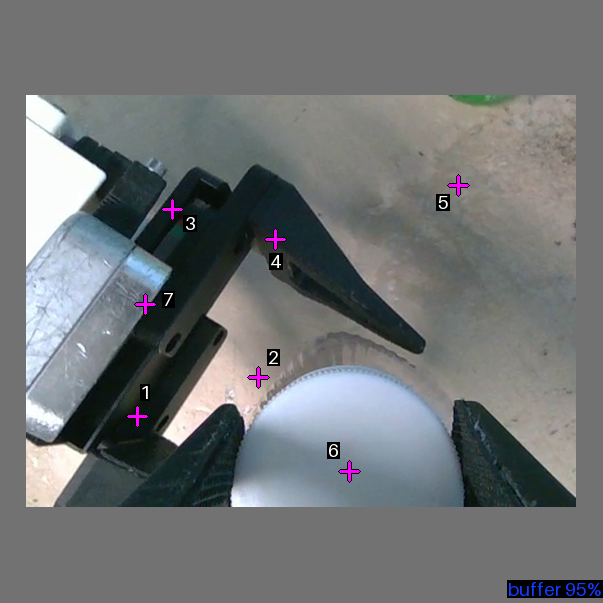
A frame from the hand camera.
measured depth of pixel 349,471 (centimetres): 8.2
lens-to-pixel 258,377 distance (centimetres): 29.5
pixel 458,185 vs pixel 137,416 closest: pixel 137,416
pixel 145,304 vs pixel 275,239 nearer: pixel 145,304
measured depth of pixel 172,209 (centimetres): 17.0
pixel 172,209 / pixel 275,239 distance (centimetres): 3.7
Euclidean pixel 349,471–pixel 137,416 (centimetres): 11.6
